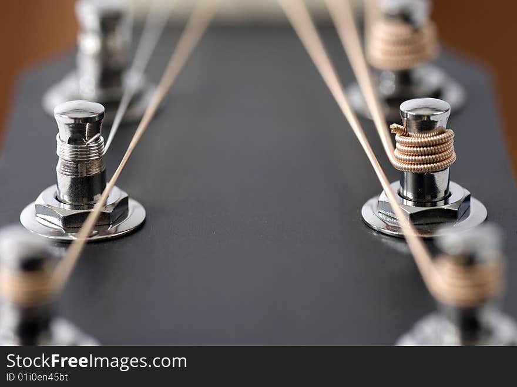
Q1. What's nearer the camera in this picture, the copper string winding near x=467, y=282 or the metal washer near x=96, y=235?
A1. copper string winding

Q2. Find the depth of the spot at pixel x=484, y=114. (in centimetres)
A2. 21.2

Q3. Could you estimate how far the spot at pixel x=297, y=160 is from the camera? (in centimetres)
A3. 19.6

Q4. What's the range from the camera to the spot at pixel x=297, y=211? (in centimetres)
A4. 17.9

